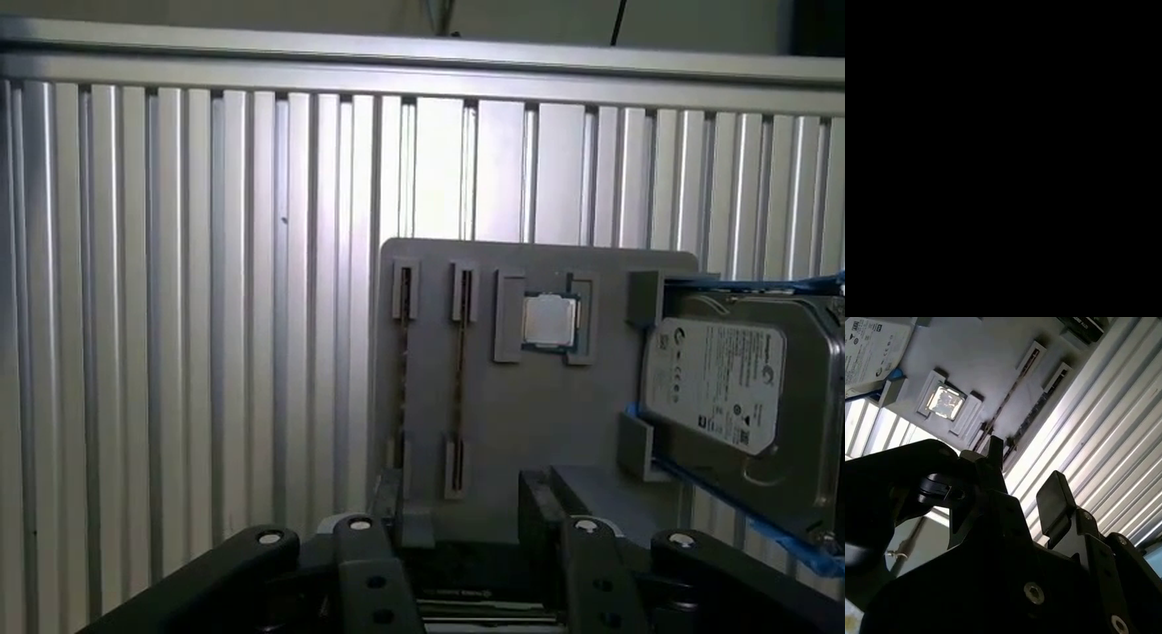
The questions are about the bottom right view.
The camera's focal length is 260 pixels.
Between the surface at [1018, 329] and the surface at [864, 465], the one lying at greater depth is the surface at [1018, 329].
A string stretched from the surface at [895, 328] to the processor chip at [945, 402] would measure 8.6 centimeters.
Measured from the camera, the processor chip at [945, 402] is 30.3 centimeters away.
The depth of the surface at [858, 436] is 34.7 centimeters.
